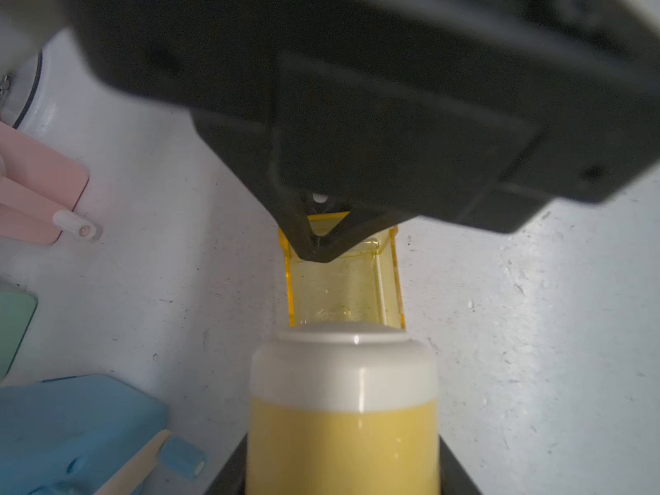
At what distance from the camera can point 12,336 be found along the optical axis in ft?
0.528

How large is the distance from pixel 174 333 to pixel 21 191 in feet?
0.356

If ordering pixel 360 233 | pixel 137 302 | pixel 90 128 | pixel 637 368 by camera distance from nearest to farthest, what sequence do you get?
pixel 360 233
pixel 637 368
pixel 137 302
pixel 90 128

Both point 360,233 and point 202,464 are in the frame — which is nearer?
point 360,233

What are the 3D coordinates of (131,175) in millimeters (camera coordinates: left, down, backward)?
(132, -44, -181)

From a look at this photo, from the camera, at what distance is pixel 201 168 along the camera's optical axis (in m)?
0.174

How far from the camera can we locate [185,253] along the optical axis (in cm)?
16.3

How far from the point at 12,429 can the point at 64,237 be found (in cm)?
12.7

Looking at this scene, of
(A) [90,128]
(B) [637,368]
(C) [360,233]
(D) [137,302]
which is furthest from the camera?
(A) [90,128]

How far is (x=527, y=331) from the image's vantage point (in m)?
0.129

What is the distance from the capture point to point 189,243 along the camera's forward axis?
164mm

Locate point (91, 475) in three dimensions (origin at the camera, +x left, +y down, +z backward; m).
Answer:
(0.093, 0.083, -0.100)

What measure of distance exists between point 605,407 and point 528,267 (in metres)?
0.062

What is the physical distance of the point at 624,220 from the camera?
0.134 metres

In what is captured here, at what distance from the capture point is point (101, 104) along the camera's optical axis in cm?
19.8

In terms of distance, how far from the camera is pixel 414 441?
0.199 ft

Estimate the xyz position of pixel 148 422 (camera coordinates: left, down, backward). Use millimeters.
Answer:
(89, 80, -129)

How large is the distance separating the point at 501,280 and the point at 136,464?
7.32 inches

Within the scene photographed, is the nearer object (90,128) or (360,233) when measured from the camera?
(360,233)

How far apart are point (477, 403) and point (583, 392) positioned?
44 mm

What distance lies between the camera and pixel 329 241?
0.350 feet

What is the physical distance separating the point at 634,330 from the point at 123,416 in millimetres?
231

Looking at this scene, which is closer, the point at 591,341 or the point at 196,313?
the point at 591,341
